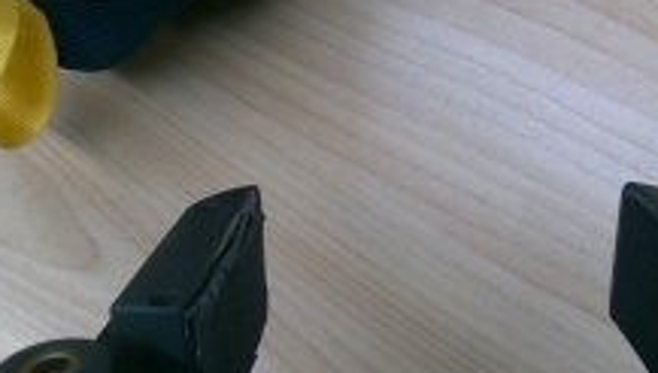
sensor-to-spot at (313, 89) distance: 18 cm
camera range to the spot at (389, 253): 16 cm
farther one between the spot at (116, 341) and the spot at (147, 83): the spot at (147, 83)
distance from camera to the spot at (113, 244): 17 cm
true distance the spot at (171, 98) to the spot at (225, 4): 3 cm
camera depth of the spot at (171, 98): 18 cm
the spot at (225, 4) range from camera: 19 cm
the spot at (113, 244) / the spot at (116, 341) distance: 10 cm
